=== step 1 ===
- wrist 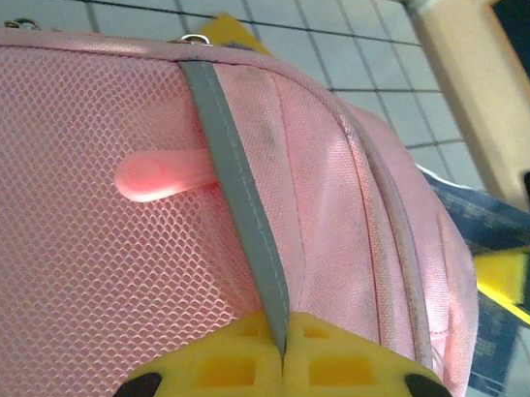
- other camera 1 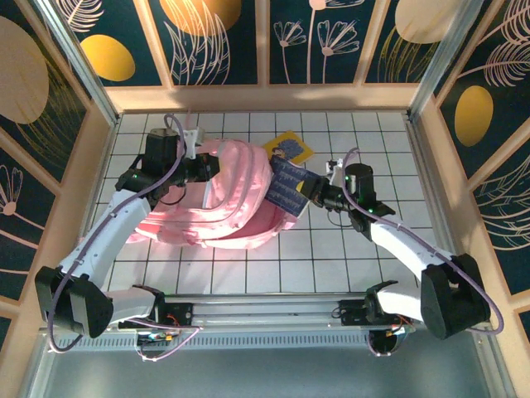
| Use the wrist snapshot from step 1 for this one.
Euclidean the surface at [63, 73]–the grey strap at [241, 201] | 7.4 cm |
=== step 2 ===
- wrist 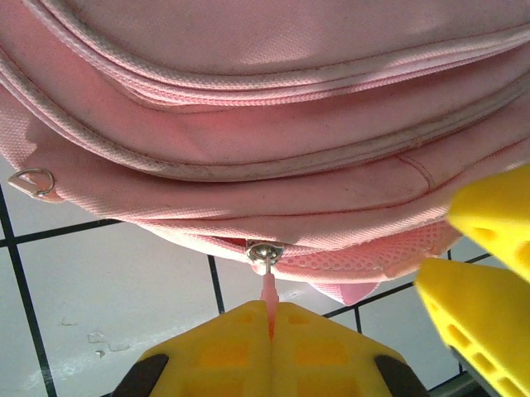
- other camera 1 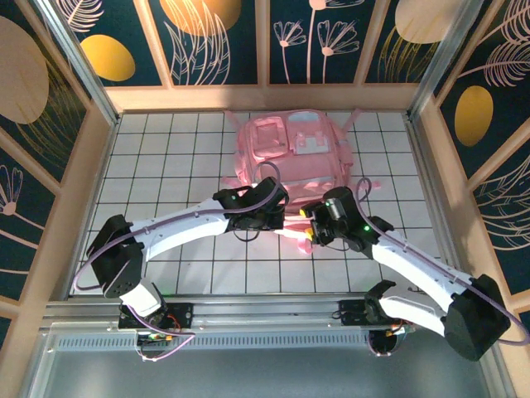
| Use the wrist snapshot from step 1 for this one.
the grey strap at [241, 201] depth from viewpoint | 9.4 cm |
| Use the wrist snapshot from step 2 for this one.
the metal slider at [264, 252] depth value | 10.9 cm |
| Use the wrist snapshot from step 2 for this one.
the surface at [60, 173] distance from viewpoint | 10.8 cm |
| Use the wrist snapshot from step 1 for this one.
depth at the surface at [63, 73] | 11.9 cm |
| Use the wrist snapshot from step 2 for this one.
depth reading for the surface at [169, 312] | 19.8 cm |
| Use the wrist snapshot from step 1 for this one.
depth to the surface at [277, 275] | 8.7 cm |
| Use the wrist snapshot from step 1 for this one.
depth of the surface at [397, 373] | 6.4 cm |
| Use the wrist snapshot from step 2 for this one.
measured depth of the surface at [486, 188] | 9.8 cm |
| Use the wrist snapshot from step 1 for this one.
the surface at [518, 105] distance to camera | 67.7 cm |
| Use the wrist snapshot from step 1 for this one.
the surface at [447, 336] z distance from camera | 17.4 cm |
